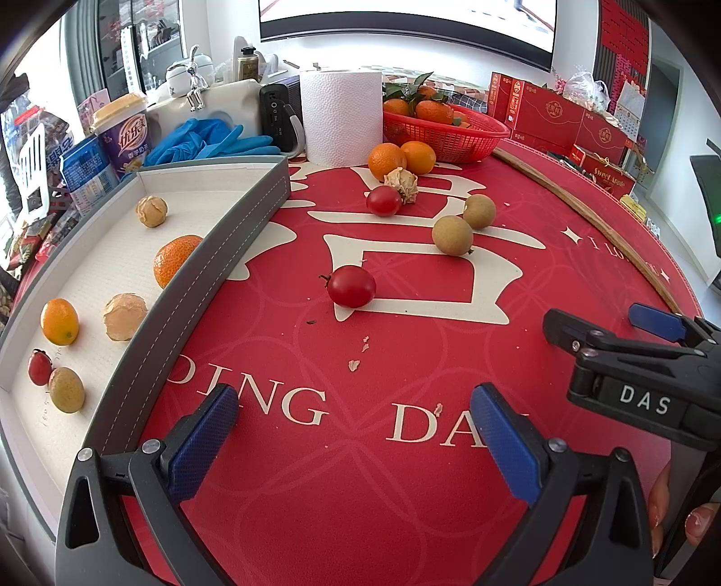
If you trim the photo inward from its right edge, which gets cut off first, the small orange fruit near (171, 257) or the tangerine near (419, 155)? the tangerine
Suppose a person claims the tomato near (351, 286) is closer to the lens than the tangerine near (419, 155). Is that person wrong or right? right
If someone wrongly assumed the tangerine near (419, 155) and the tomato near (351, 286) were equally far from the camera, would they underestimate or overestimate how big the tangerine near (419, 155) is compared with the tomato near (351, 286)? underestimate
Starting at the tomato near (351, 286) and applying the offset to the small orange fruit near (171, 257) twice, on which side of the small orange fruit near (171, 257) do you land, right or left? left
